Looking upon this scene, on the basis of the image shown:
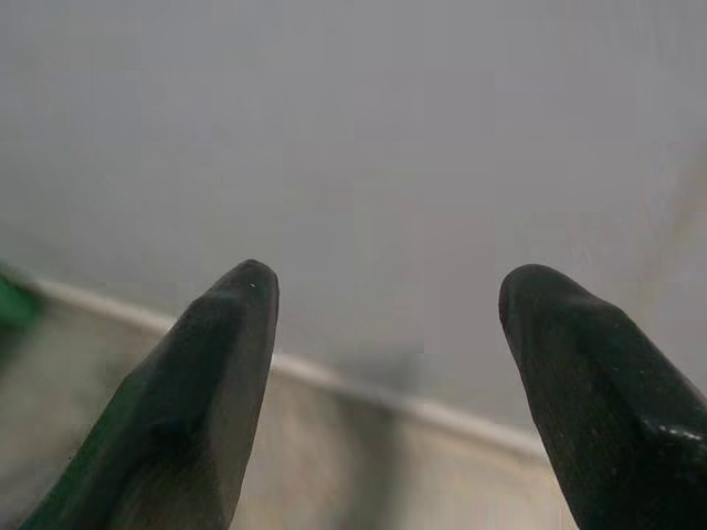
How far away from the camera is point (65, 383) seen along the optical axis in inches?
34.17

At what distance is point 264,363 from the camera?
0.286 feet

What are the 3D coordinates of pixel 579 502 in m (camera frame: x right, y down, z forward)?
(0.034, 0.037, 0.068)

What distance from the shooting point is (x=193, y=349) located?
66mm

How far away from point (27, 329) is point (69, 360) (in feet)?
0.470

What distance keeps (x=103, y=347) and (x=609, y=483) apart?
99.0 cm

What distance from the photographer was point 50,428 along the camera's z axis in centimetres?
83.3

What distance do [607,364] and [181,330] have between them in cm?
6.3

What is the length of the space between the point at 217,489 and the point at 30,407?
3.363 ft

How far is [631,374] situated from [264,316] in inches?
2.38

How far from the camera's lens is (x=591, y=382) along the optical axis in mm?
65

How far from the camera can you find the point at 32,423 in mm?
845

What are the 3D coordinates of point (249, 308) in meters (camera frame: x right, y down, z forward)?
(-0.018, 0.008, 0.078)

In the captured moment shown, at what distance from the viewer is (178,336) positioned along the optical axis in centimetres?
6.9

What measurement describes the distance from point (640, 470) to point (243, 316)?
6.0 cm

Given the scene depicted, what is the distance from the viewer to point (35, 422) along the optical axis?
84.5 centimetres

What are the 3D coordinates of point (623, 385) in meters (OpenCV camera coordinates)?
(0.037, 0.017, 0.061)

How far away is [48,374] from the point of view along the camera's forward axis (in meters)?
0.884
